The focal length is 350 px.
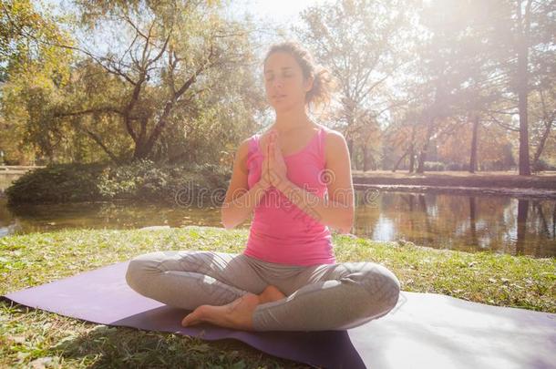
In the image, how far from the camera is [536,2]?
17484mm

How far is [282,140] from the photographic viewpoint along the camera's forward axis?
2.45 m

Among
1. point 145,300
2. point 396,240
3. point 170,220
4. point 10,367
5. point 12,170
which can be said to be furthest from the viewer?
point 12,170

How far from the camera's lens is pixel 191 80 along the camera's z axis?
14.7m

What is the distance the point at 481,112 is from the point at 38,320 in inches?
939

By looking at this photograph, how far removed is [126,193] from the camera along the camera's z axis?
41.5 feet

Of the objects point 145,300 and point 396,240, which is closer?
point 145,300

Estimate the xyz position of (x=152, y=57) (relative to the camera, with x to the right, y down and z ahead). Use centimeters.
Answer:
(-537, -543, 1512)

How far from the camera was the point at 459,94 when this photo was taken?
19.7 metres

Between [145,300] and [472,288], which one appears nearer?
[145,300]

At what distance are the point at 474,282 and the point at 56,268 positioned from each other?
13.4ft

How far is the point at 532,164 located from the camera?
84.3 feet

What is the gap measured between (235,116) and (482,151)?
1107 inches

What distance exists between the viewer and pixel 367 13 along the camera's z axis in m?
23.5

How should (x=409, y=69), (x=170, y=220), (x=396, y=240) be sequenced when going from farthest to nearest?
(x=409, y=69) > (x=170, y=220) > (x=396, y=240)

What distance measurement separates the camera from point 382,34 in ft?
76.4

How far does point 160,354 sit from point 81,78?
50.7ft

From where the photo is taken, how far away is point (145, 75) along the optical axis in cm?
1462

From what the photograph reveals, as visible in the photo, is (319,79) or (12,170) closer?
(319,79)

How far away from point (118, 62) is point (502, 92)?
19098 millimetres

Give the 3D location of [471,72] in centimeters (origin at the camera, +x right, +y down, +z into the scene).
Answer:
(1060, -614, 1931)

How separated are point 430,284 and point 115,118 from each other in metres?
15.4

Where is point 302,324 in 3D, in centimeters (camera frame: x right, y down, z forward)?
(13, 74, 187)
